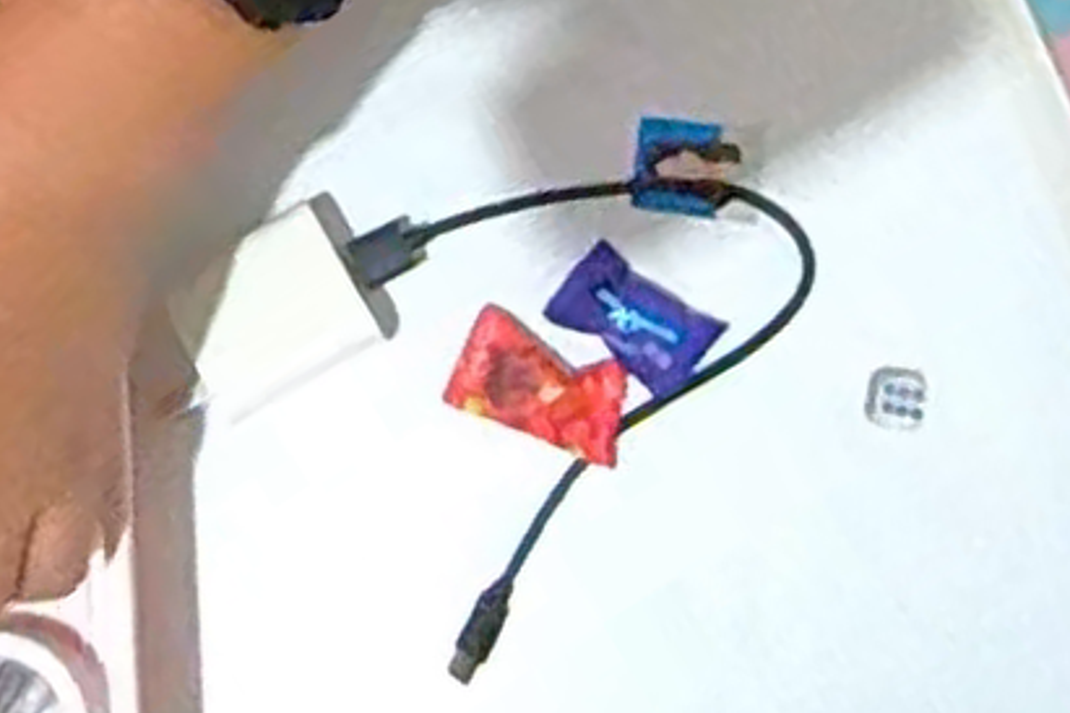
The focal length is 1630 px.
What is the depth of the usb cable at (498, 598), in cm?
45.0
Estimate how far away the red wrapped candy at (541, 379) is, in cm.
44.5
